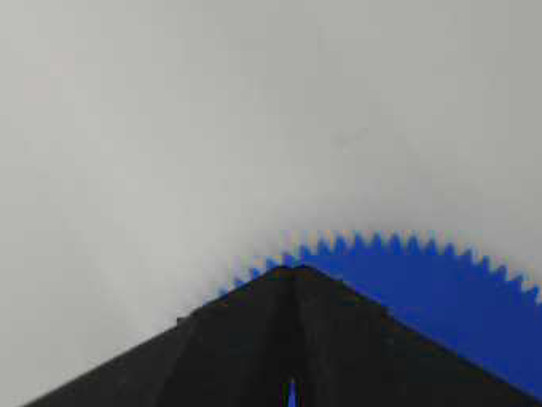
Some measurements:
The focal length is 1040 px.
What is the depth value of the spot at [217, 398]?
A: 16.2cm
B: 9.1cm
Answer:
B
What is the depth value of the spot at [418, 216]?
A: 14.0cm
B: 28.7cm
C: 6.8cm
Answer:
B
What is the depth value of the small gear located at [496, 327]?
A: 52.6cm
B: 26.5cm
C: 104.3cm
Answer:
B
What is the depth value of the spot at [29, 340]?
A: 13.5cm
B: 28.6cm
C: 60.6cm
Answer:
B
What is the depth value of the spot at [373, 149]?
A: 58.6cm
B: 14.9cm
C: 29.6cm
D: 116.1cm
Answer:
C
What is the depth value of the spot at [195, 112]?
A: 14.8cm
B: 30.6cm
C: 21.3cm
Answer:
B
